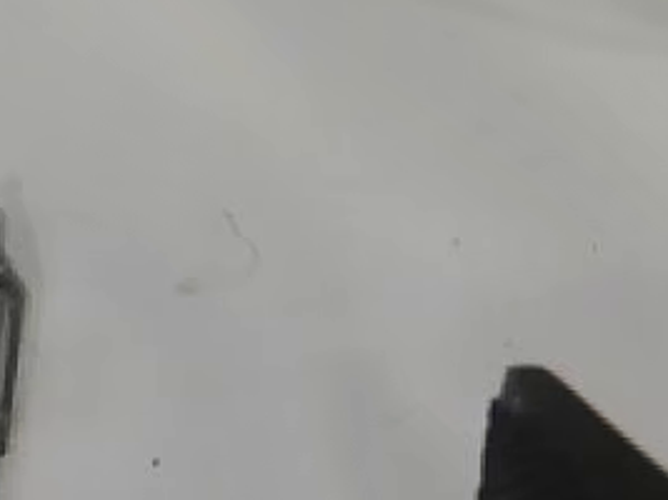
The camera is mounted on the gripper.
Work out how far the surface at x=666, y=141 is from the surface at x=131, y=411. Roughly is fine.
141 millimetres.

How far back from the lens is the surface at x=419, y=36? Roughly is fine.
283 millimetres.

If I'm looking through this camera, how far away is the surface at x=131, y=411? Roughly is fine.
298 millimetres.

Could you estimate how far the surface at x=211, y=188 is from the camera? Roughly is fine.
288 millimetres.

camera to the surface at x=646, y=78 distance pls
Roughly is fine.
287 millimetres.

